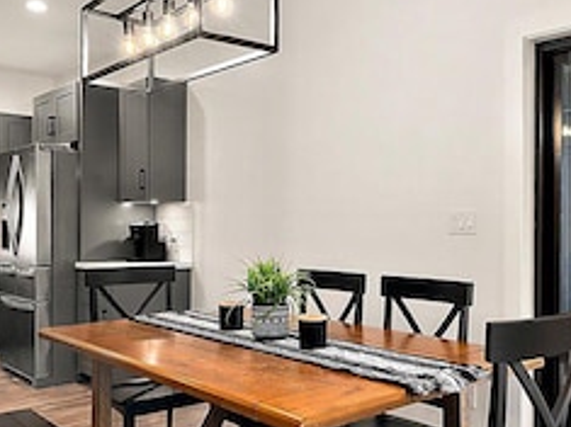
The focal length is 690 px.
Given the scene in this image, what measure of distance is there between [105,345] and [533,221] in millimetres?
1963

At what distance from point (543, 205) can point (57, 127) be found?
449 centimetres

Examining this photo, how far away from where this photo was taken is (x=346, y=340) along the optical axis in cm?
269

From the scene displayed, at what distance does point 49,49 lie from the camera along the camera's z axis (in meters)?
6.72

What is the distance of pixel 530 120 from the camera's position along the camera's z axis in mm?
3164

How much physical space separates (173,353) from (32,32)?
14.8 feet

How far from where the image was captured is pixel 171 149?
227 inches

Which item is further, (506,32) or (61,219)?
(61,219)

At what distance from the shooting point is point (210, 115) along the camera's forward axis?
548 cm

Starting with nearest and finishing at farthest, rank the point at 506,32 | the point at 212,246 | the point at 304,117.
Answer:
1. the point at 506,32
2. the point at 304,117
3. the point at 212,246

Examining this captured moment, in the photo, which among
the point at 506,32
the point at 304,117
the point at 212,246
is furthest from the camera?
the point at 212,246

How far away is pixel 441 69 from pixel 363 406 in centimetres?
219

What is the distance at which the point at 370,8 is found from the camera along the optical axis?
395 cm

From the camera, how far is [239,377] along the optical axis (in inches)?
84.7

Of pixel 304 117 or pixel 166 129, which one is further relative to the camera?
pixel 166 129

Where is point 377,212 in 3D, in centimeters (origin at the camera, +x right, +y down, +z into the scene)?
(54, -1, 386)

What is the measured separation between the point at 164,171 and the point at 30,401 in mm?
1970

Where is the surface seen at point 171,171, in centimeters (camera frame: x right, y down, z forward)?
(-90, -35, 576)

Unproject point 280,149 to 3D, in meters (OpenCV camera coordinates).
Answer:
(-0.01, -0.43, 4.66)

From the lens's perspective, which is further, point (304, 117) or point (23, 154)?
point (23, 154)

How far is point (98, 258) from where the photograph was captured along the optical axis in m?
5.86

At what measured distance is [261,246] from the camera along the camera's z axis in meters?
4.85

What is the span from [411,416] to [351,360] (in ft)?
5.05
